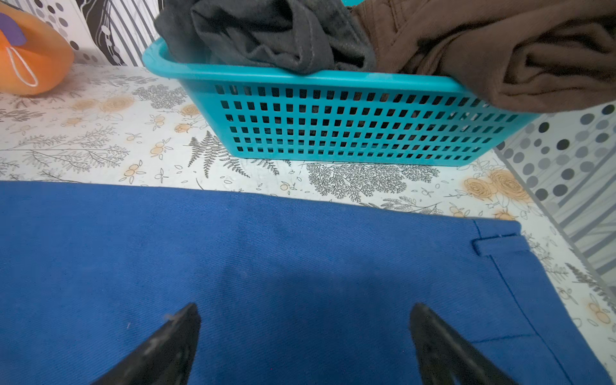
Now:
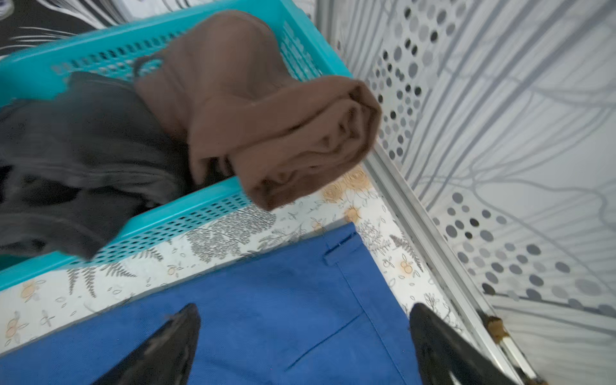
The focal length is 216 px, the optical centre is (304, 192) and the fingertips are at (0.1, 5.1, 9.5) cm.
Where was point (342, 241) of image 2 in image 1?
[502, 234]
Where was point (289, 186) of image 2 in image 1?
[525, 89]
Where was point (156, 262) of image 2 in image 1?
[272, 174]
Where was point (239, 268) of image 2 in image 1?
[361, 211]
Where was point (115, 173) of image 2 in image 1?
[342, 14]
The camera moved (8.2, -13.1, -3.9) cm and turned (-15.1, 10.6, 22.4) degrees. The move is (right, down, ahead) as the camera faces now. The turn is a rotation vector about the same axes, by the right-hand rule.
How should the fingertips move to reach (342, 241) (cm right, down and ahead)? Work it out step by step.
Same point in image 1: (502, 234)
Lens distortion: small
Without the rotation = (502, 234) rotated by (15.1, -10.6, -22.4) degrees = (434, 113)
Parallax in y = 113 - 241 = -128 px
Pixels from centre = 113 - 192 = -79 px
Depth = (focal length * move down - pixels from centre * move ahead) / parallax = (216 * (-13.1) - (-79) * (-3.9)) / (-128) = (-2829.6 - 308.1) / (-128) = -3137.7 / (-128) = 24.5 cm
Right of the camera ≈ 4.3 cm
Down from the camera ≈ 5.1 cm
From the fingertips = (right, down, depth) - fingertips = (4.3, 5.1, 24.5) - (0.1, 5.1, 9.5) = (4.2, 0.0, 15.0) cm
Would closing now pinch that exact spot? no
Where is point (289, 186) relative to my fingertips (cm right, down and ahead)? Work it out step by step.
Same point in image 1: (525, 89)
Lens distortion: small
Without the rotation = (525, 89) rotated by (15.1, -10.6, -22.4) degrees = (427, -49)
Parallax in y = -49 - 186 = -235 px
Pixels from centre = -49 - 192 = -241 px
Depth = (focal length * move down - pixels from centre * move ahead) / parallax = (216 * (-13.1) - (-241) * (-3.9)) / (-235) = (-2829.6 - 939.9) / (-235) = -3769.5 / (-235) = 16.0 cm
Right of the camera = (x - centre x) * depth / focal length = (289 - 304) * 16.0 / 216 = -1.1 cm
Down from the camera = (y - centre y) * depth / focal length = (186 - 192) * 16.0 / 216 = -0.4 cm
From the fingertips = (right, down, depth) - fingertips = (-1.1, -0.4, 16.0) - (0.1, 5.1, 9.5) = (-1.2, -5.5, 6.5) cm
Would closing now pinch that exact spot? no
